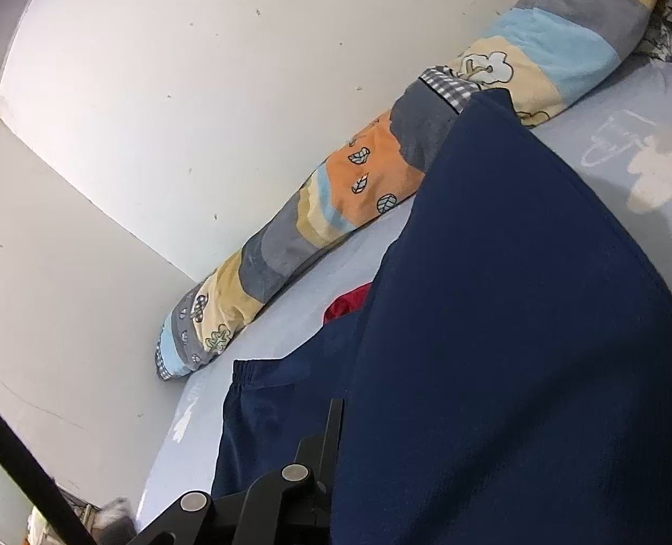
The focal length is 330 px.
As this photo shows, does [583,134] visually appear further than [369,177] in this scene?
No

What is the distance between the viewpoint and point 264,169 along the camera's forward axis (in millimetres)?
1137

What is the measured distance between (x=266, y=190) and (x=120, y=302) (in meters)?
0.73

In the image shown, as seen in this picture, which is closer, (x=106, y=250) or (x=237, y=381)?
(x=237, y=381)

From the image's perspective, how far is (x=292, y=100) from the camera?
0.99 m

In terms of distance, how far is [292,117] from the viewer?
3.346ft

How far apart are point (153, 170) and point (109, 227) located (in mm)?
367

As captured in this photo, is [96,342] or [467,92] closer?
[467,92]

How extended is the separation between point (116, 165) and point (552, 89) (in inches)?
58.45

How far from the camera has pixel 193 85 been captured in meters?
0.96

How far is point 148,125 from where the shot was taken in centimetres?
104.1

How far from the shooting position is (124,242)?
1.27 meters

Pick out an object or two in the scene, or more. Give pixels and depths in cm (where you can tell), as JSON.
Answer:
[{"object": "long patchwork pillow", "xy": [365, 179], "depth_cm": 55.9}, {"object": "garment", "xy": [525, 356]}, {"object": "red cloth", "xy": [349, 302], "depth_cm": 42.3}]

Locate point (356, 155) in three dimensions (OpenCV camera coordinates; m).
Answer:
(0.036, -0.226, 0.603)

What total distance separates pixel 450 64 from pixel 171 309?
130.7 centimetres

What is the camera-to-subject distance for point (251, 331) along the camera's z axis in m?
0.78

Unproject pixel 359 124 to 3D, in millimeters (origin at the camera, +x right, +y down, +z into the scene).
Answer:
(70, -494, 1013)

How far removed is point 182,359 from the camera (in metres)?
0.94
